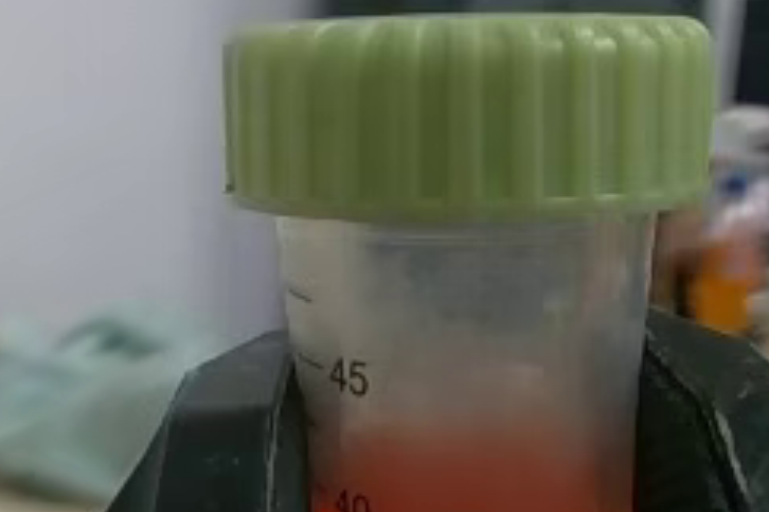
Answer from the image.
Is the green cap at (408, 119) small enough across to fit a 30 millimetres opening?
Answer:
Yes
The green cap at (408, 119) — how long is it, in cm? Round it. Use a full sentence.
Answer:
The true length of the green cap at (408, 119), not its pixel size, is 3 centimetres.
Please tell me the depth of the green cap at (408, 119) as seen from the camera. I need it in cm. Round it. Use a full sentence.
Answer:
The range from the camera to the green cap at (408, 119) is 7 centimetres.
